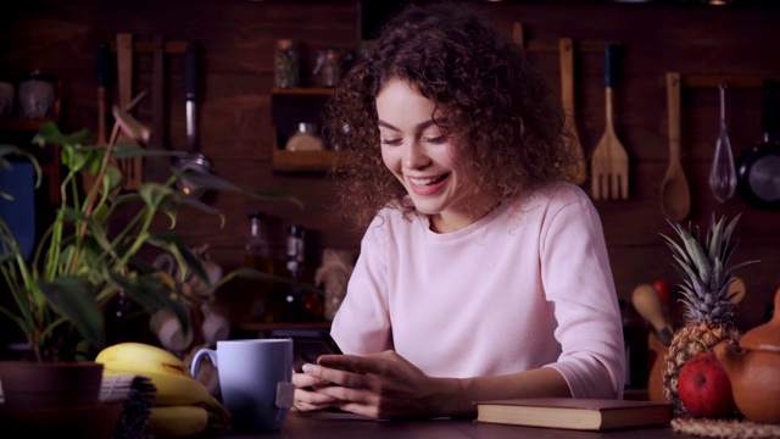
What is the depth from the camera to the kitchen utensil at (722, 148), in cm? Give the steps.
Opposite edges: (722, 82), (722, 203)
Actual size across the line of sight ~ 37.9 cm
Size in pixels = 203 - 82 = 121 px
Focal length ~ 1070 px
Distance from the camera = focal length * actual size / size in pixels = 1070 * 37.9 / 121 = 335.1 cm
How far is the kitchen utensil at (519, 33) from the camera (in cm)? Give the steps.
Opposite edges: (518, 21), (519, 46)
Actual size across the line of sight ~ 7.7 cm
Size in pixels = sqrt((519 - 518)**2 + (46 - 21)**2) = 25 px
Distance from the camera = focal length * actual size / size in pixels = 1070 * 7.7 / 25 = 329.6 cm
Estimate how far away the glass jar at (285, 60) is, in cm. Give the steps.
Opposite edges: (286, 39), (286, 88)
Actual size across the line of sight ~ 14.9 cm
Size in pixels = 88 - 39 = 49 px
Distance from the camera = focal length * actual size / size in pixels = 1070 * 14.9 / 49 = 325.4 cm
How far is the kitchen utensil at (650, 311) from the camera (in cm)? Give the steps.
Opposite edges: (638, 285), (668, 345)
Actual size across the line of sight ~ 19.2 cm
Size in pixels = sqrt((668 - 638)**2 + (345 - 285)**2) = 67 px
Distance from the camera = focal length * actual size / size in pixels = 1070 * 19.2 / 67 = 306.6 cm
